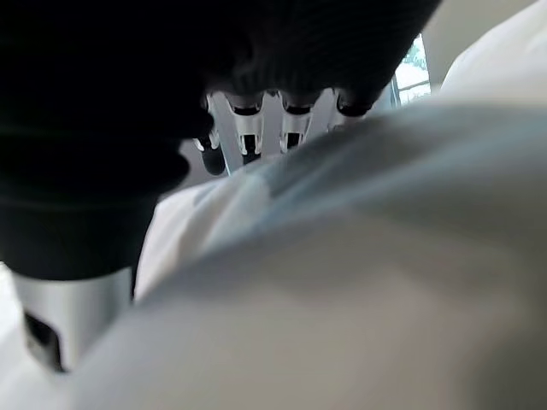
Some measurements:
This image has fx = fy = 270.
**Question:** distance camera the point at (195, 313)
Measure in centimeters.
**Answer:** Estimated at 7.2 cm.

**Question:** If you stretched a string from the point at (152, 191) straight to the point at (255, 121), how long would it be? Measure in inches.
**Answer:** Roughly 4.5 in in a straight line.

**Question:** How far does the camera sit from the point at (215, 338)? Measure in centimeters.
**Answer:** Depth: 6.6 cm.

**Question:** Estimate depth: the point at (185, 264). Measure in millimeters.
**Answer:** Close to 87 mm.

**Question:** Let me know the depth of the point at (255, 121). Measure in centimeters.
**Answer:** Maybe 16.2 cm.

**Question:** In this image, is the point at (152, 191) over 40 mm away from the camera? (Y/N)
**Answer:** Y

